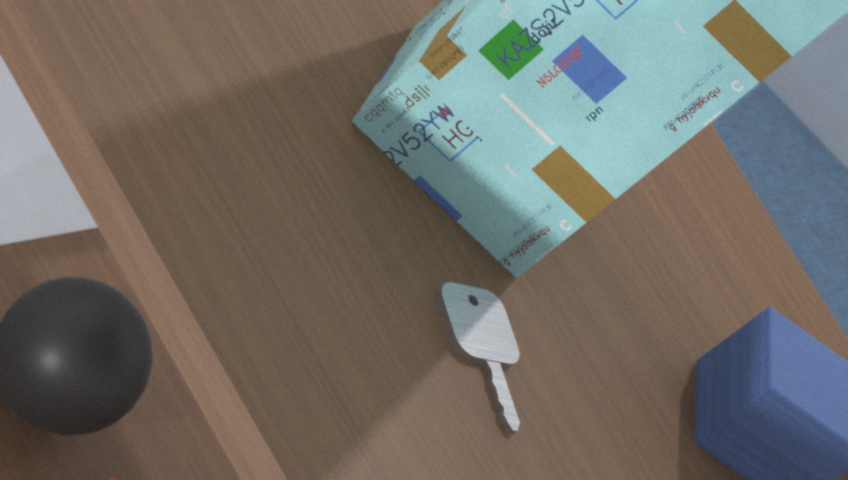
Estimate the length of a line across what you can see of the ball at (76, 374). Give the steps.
Real size ≈ 5.7 cm
Opposite edges: (76, 277), (76, 434)
Size in the image = 434 - 277 = 157 px
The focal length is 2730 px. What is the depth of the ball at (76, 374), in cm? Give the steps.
Distance = focal length · real size / size in the image = 2730 · 5.7 / 157 = 99.1 cm
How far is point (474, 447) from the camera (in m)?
0.772
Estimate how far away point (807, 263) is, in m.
3.435
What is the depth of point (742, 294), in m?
0.918
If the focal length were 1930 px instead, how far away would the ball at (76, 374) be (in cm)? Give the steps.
Distance = focal length · real size / size in the image = 1930 · 5.7 / 157 = 70.1 cm
